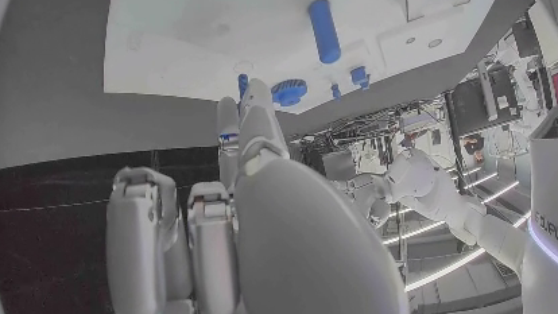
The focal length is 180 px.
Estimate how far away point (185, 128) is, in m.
0.360
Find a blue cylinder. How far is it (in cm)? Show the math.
Pixel: (320, 11)
Endpoints: (316, 0), (332, 62)
Size in the image = sqrt((332 - 316)^2 + (62 - 0)^2) = 64 px
True size: about 4.3 cm
Distance from the camera = focal length * true size / size in the image = 180 * 4.3 / 64 = 12.1 cm
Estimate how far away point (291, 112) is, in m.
0.452
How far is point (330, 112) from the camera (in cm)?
56.4
